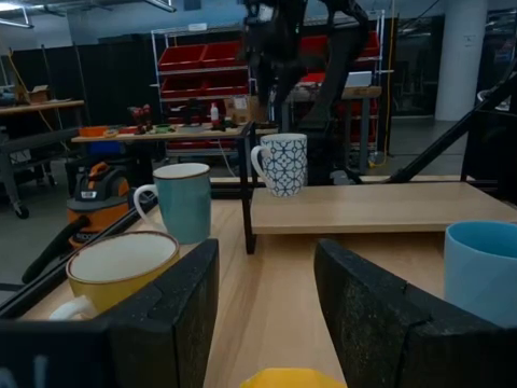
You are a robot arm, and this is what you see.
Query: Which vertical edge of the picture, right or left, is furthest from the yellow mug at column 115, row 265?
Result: Right.
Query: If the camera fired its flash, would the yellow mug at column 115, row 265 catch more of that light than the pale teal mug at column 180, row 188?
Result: Yes.
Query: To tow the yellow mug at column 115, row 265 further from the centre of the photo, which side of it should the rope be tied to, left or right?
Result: Left.
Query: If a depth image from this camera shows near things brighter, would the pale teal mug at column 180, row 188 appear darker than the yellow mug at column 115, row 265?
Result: Yes.
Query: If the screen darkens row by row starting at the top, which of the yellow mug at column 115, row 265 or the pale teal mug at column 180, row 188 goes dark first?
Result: The pale teal mug.
